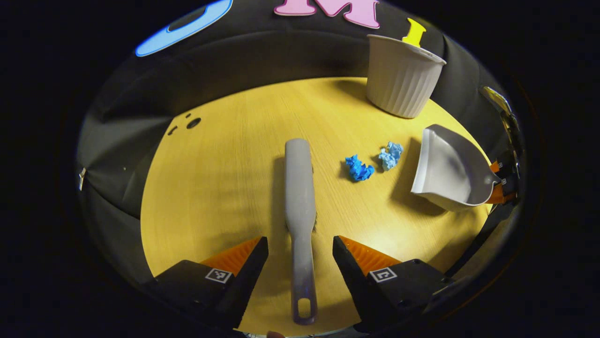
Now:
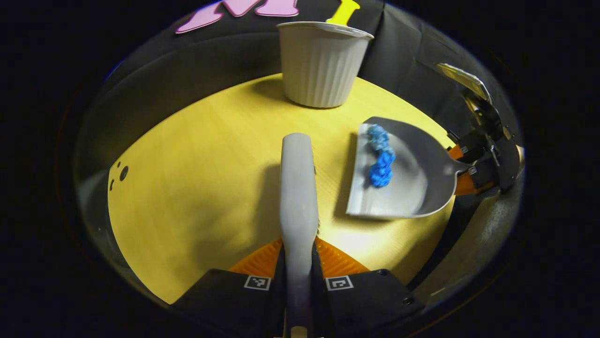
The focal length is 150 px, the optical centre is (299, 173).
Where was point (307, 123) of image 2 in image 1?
[384, 124]
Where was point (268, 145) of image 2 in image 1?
[352, 133]
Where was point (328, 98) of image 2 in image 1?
[405, 109]
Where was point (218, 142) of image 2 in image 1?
[305, 118]
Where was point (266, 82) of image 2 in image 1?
[349, 82]
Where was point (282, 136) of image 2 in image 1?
[363, 128]
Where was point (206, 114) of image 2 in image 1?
[294, 94]
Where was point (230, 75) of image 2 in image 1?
[320, 67]
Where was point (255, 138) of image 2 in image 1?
[340, 123]
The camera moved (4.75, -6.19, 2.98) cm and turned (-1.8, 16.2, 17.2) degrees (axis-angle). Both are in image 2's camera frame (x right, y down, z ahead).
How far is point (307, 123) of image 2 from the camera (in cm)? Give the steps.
Same point in image 1: (384, 124)
Lens distortion: too large to triangulate
Depth by eye ≈ 30.1 cm
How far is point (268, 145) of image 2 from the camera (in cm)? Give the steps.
Same point in image 1: (352, 133)
Lens distortion: too large to triangulate
Depth by eye ≈ 26.3 cm
